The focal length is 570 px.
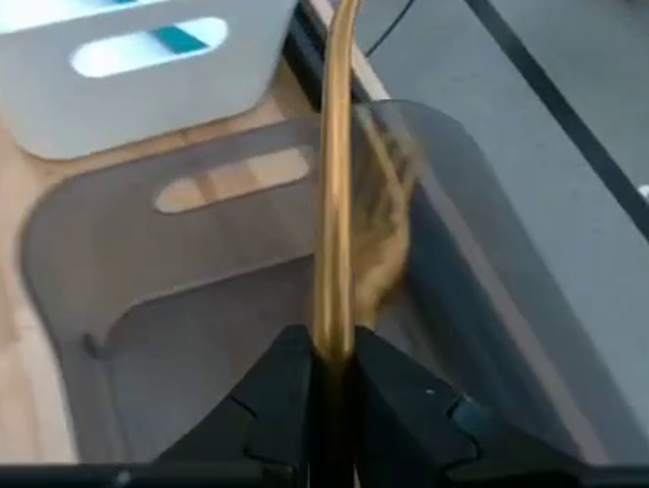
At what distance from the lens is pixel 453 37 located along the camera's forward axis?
1.57 m

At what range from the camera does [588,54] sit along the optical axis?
5.306 ft

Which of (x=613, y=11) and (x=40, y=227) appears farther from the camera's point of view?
(x=613, y=11)

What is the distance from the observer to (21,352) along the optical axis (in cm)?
20.6

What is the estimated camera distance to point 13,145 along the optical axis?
9.68 inches

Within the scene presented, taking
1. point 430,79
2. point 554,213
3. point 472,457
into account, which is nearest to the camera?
point 472,457

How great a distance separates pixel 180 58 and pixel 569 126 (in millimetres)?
1455

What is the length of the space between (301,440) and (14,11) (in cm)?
29.9

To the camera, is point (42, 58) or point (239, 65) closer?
point (42, 58)

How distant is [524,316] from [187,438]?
0.619 feet

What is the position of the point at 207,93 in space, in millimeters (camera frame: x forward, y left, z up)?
(243, 51, 65)

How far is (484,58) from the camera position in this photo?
1549mm

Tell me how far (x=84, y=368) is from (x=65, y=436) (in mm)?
25

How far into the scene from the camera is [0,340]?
0.21 meters

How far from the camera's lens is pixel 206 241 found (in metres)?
0.24

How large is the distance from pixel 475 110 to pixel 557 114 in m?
0.22

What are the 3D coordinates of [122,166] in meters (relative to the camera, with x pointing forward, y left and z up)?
(0.250, 0.092, 0.035)

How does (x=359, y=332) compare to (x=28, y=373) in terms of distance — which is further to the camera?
(x=28, y=373)

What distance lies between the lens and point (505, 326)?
0.22 m

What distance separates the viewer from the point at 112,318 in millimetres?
218

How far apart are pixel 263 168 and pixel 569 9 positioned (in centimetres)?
173.4

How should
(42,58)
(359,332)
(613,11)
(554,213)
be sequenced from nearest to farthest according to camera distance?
(359,332), (42,58), (554,213), (613,11)

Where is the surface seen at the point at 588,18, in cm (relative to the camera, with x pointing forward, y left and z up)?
(169.1, -76.0, 65.1)
